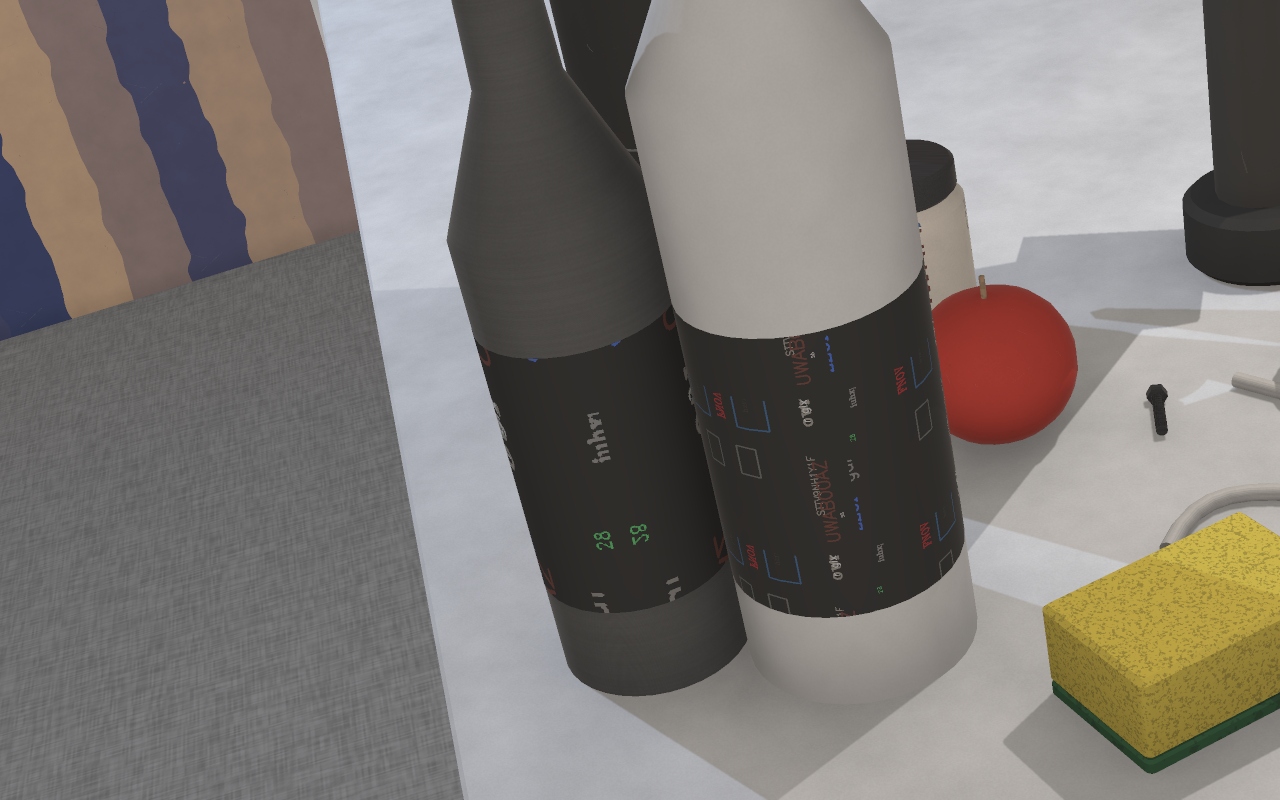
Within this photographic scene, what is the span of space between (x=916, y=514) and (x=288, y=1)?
2895 mm

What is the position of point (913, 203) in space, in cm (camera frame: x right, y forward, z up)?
(9.1, 64.1, 6.6)

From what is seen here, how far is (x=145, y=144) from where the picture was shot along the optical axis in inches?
134.47

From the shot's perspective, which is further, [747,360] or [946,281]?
[946,281]

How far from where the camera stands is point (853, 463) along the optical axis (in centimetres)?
65.1

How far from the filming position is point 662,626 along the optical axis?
0.716 metres

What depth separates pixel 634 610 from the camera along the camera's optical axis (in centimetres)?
71.1

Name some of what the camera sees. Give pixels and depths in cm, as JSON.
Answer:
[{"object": "bolt", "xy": [1157, 402], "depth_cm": 82.2}]

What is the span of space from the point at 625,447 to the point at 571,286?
0.217 ft

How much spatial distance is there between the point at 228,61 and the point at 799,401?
9.596 ft

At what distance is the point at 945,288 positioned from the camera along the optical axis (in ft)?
2.879

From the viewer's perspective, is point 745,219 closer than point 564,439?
Yes

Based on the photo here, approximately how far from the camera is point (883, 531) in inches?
26.25

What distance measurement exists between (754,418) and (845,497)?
0.140ft

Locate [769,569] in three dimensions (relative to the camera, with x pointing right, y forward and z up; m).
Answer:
(0.046, 0.684, -0.060)

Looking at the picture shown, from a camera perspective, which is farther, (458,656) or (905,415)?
(458,656)

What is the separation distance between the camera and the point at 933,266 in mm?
870

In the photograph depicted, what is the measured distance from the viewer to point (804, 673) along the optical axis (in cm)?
70.3
